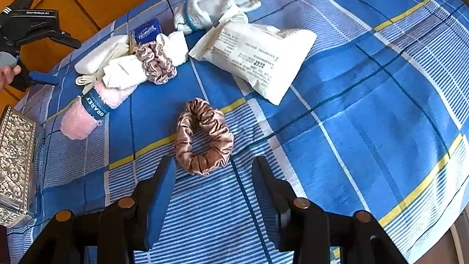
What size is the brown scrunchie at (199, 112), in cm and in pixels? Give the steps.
Real span ~ 6.3 cm
Opposite edges: (202, 174), (207, 102)
Span in the image = sqrt((207 - 202)**2 + (174 - 102)**2) = 72 px
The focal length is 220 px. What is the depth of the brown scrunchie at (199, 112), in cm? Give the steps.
Distance from the camera = focal length * real span / span in the image = 220 * 6.3 / 72 = 19.2 cm
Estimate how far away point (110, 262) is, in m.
0.047
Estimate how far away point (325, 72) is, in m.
0.189
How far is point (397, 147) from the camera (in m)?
0.126
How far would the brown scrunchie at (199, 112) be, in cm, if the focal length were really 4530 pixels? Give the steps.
Distance from the camera = focal length * real span / span in the image = 4530 * 6.3 / 72 = 396.4 cm
